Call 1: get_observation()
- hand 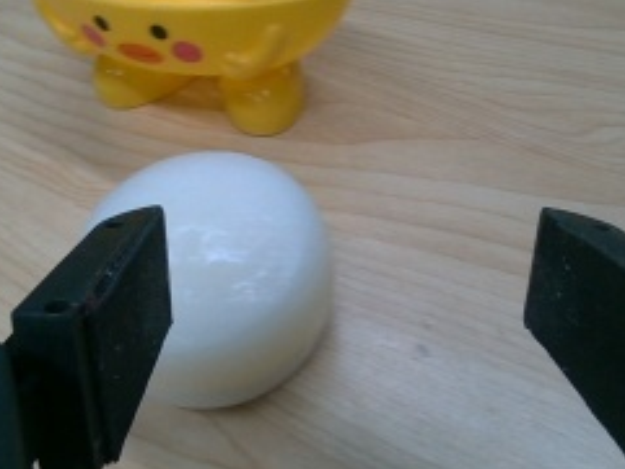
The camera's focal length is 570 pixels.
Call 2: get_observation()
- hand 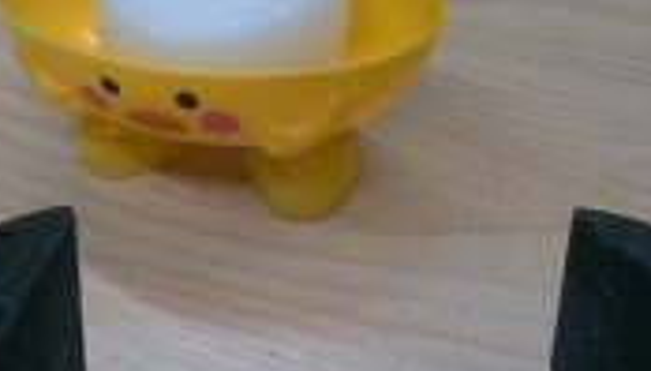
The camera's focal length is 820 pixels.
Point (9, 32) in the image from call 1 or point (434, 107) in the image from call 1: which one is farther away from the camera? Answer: The farther one is point (9, 32) in the image from call 1.
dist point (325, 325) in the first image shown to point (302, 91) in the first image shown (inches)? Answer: That's roughly 3.8 inches.
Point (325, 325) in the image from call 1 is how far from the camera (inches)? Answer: It's 6.4 inches away.
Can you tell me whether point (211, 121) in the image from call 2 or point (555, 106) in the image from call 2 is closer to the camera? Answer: Point (211, 121) in the image from call 2, I think.
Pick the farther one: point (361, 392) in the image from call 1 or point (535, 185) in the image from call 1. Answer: My answer is point (535, 185) in the image from call 1.
